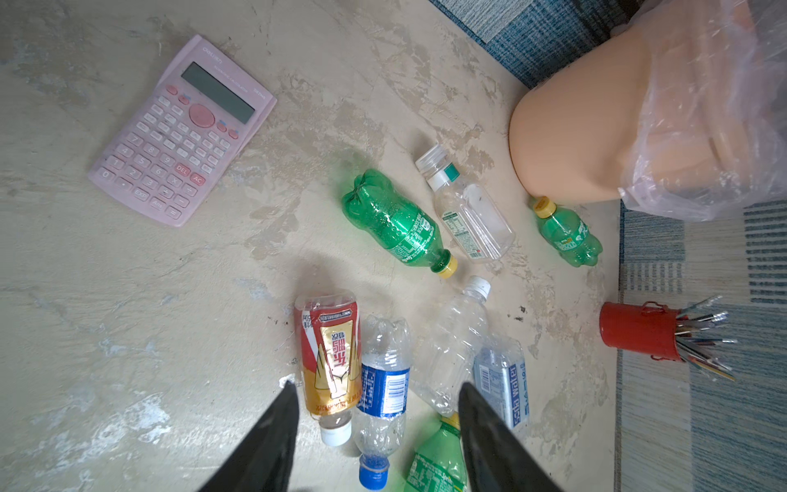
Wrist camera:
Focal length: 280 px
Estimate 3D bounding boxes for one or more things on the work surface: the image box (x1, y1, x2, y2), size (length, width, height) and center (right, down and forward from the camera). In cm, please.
- pink calculator: [89, 35, 276, 227], [15.1, 8.2, 1.8], [-18.3, -9.4, 23.8] cm
- green plastic bottle: [342, 169, 457, 278], [15.6, 5.1, 6.2], [0.7, -1.1, 32.5] cm

